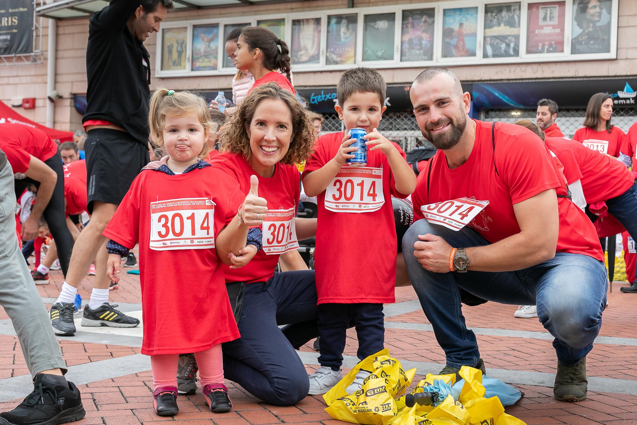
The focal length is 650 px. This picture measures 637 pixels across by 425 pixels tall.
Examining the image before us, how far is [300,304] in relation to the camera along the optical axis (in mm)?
3312

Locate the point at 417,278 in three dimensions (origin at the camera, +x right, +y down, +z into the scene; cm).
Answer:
(48, 32, 318)

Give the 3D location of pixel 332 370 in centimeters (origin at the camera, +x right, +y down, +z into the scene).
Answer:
(7, 77, 321)

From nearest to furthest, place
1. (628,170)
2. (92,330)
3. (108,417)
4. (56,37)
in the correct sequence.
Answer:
(108,417)
(92,330)
(628,170)
(56,37)

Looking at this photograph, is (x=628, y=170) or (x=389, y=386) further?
(x=628, y=170)

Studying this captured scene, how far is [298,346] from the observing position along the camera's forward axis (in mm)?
3561

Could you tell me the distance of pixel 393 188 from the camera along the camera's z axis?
3.21m

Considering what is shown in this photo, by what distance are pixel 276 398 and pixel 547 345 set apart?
232 centimetres

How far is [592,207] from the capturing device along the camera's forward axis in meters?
5.64

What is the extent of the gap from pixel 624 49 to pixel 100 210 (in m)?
11.2

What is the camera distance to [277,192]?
3195 millimetres

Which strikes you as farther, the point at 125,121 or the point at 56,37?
the point at 56,37

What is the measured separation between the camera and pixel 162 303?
8.94 ft

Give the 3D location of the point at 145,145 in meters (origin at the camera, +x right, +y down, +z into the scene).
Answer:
(-1.27, -0.49, 4.79)

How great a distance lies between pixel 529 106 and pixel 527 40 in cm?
139

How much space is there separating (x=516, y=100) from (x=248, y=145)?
1083 centimetres

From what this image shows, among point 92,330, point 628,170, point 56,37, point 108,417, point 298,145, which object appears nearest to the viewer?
point 108,417

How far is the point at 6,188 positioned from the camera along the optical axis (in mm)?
2623

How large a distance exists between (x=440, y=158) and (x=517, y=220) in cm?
52

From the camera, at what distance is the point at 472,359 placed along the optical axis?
3.12m

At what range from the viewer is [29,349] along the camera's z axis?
2.53 m

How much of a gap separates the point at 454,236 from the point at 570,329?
0.73 metres

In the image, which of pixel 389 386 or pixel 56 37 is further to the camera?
pixel 56 37
